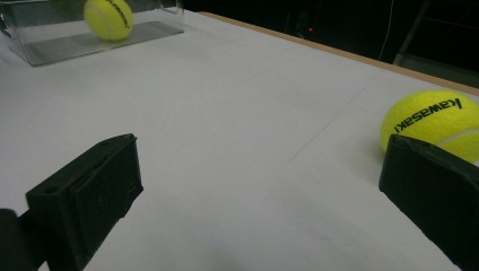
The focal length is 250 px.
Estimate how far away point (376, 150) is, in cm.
22.1
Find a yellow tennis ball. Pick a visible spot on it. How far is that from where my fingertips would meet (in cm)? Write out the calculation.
Where the fingertips would meet: pixel (258, 149), depth ≈ 11.2 cm
Yellow tennis ball: pixel (107, 18), depth ≈ 34.1 cm
Ahead = object depth - fingertip depth = 34.1 - 11.2 = 22.9 cm
Right of the fingertips ≈ -19.2 cm
Down from the fingertips ≈ -17.0 cm
Total distance = √(ahead² + right² + down²) = √(22.9² + (-19.2)² + (-17.0)²) = 34.4 cm
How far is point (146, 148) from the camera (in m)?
0.202
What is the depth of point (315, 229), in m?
0.154
